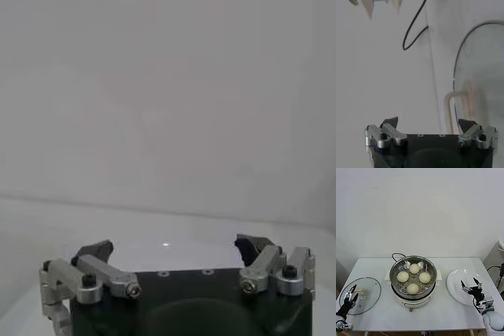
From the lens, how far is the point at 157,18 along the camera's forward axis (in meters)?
0.469

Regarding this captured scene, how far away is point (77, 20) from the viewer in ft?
1.564

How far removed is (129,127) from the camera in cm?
52.2

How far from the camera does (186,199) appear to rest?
21.83 inches

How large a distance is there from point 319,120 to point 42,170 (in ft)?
1.593

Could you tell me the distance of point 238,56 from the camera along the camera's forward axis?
479 millimetres

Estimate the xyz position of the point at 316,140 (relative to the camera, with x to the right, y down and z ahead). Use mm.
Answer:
(245, -45, 510)

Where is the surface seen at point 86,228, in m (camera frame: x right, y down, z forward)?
(-0.130, 0.096, 0.483)

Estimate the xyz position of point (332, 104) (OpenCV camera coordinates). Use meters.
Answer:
(0.261, -0.101, 0.492)

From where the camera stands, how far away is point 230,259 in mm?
415

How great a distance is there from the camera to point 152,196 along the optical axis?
0.557 meters

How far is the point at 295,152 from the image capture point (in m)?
0.518

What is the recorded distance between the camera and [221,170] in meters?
0.534

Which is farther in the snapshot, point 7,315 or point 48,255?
point 48,255

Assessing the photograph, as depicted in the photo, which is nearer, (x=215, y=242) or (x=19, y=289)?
(x=19, y=289)

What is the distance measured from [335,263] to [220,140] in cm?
24.7

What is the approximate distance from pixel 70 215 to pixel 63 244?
99 millimetres

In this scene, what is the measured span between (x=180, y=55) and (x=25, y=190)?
0.373m

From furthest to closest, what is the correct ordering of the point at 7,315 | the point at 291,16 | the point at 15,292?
1. the point at 291,16
2. the point at 15,292
3. the point at 7,315

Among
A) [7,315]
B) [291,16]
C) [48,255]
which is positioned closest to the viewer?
[7,315]

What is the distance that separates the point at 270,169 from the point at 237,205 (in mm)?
87

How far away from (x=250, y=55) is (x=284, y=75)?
63 mm
